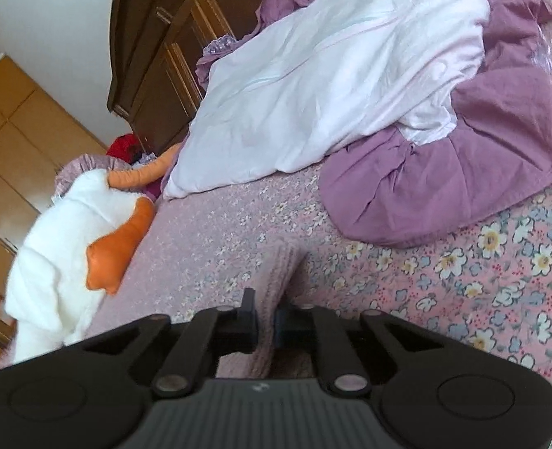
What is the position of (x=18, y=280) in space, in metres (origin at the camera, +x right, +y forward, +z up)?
(-0.617, 0.538, -0.135)

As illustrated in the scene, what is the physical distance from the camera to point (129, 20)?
889mm

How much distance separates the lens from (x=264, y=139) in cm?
31.3

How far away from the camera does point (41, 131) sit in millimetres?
2022

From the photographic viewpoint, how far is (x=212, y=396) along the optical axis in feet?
0.17

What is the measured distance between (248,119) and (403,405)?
0.35m

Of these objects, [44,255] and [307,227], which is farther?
[44,255]

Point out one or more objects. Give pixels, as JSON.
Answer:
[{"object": "dark wooden headboard", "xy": [158, 49]}]

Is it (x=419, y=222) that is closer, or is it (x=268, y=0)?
(x=419, y=222)

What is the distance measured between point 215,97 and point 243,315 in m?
0.55

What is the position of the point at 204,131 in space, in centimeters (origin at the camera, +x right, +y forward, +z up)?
(-11.9, 48.9, 15.6)

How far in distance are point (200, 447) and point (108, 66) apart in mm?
1787

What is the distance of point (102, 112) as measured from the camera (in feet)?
6.02

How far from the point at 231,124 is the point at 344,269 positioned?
313 millimetres

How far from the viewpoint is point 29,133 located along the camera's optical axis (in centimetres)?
195.5

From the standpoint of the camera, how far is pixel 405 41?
17.5 centimetres

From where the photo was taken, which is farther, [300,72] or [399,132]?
[300,72]

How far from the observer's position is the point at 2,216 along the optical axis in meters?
1.81
